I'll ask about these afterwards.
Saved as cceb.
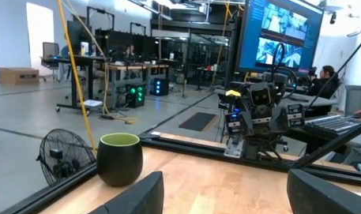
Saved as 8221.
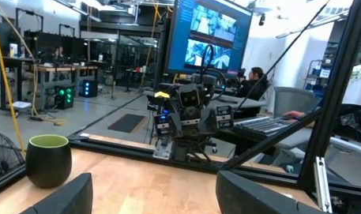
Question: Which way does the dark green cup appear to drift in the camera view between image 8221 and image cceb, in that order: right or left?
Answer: Right.

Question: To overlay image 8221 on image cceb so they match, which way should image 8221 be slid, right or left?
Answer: Right.

